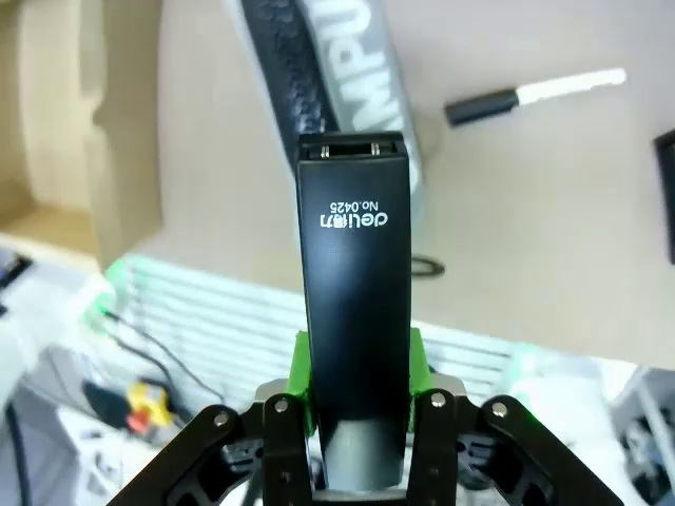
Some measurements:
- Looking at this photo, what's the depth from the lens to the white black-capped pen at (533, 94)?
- 0.212 meters
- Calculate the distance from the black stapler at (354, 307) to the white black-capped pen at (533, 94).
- 0.201 meters
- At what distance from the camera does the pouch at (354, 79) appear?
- 0.199 meters
